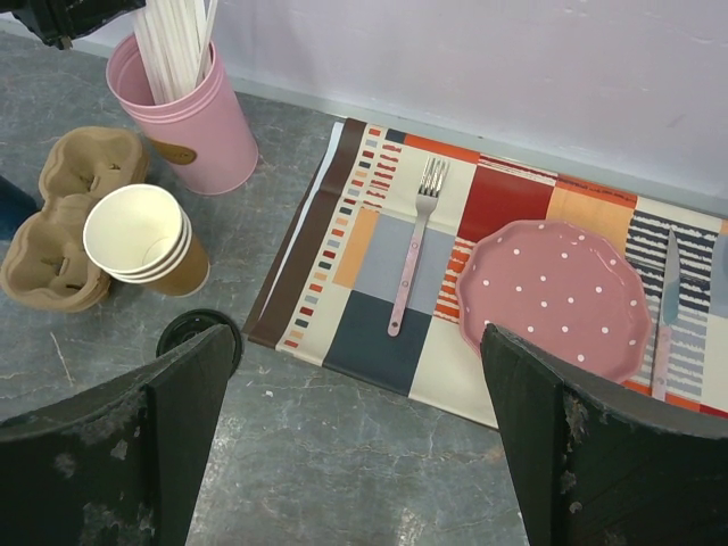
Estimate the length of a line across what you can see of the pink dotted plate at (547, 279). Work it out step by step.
True size: about 19.3 cm
Edges: (460, 276), (648, 313)
Apparent size = sqrt((648 - 460)^2 + (313 - 276)^2) = 192 px
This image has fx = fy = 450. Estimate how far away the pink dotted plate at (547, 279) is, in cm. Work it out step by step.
Distance from the camera = focal length * true size / apparent size = 450 * 19.3 / 192 = 45.2 cm
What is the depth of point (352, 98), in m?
0.59
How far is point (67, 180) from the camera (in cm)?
50.1
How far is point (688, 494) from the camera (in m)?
0.06
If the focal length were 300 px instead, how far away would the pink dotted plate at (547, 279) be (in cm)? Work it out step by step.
Distance from the camera = focal length * true size / apparent size = 300 * 19.3 / 192 = 30.2 cm
